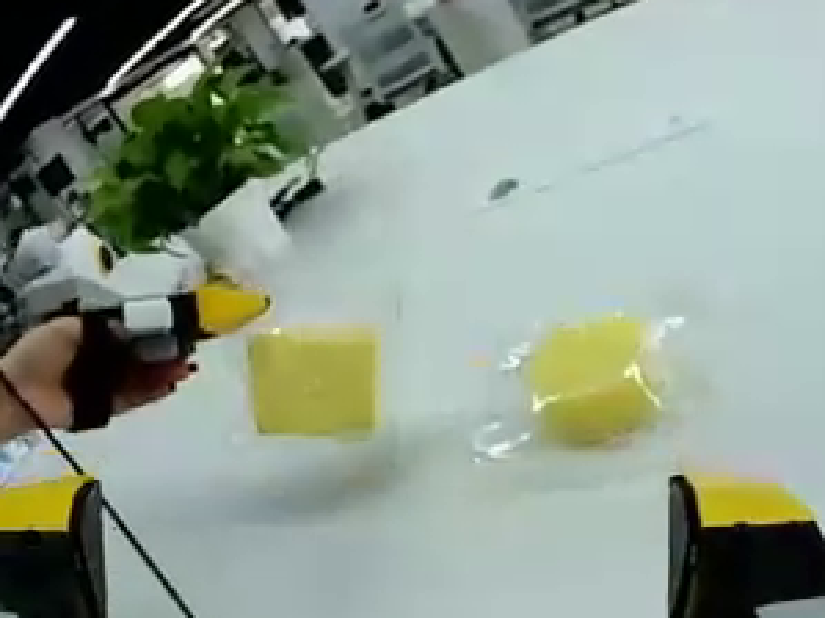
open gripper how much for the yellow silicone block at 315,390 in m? That'd be about 0.086 m.
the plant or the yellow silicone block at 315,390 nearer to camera The yellow silicone block, by the look of it.
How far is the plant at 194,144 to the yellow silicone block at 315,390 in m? It comes to 0.561 m.
